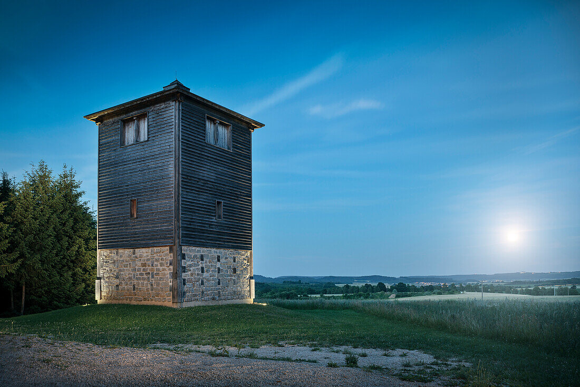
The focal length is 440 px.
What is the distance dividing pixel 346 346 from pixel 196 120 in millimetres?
15487

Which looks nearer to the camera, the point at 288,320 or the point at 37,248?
the point at 288,320

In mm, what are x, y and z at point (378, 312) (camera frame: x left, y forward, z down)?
(-4637, 22875, 6233)

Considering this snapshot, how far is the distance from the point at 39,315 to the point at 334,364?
18.2 meters

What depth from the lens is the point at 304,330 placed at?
52.8ft

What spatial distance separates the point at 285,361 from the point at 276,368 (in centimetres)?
137

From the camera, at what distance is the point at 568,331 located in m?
13.0

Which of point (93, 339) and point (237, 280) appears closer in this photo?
point (93, 339)

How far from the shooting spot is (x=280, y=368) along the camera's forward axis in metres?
8.09

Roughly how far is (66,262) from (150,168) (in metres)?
10.00

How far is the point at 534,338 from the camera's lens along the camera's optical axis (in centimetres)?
1303

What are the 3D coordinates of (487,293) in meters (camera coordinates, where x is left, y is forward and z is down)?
(-21.27, 47.22, 10.82)

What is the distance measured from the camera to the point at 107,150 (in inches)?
1009

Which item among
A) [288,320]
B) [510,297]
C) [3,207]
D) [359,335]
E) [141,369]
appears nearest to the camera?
[141,369]

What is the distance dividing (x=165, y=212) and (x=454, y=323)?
14.5 meters

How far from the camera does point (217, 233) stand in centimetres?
2433

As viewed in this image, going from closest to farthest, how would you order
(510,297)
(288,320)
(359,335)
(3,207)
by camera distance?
(359,335)
(288,320)
(3,207)
(510,297)

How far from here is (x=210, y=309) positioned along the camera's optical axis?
21.1 m

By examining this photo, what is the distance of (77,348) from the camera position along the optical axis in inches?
378

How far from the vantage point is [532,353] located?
11.6 metres

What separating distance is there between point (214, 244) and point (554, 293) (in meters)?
30.4

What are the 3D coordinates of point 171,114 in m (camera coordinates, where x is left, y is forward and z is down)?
(6.22, 22.94, -4.15)

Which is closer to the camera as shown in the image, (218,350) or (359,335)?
(218,350)
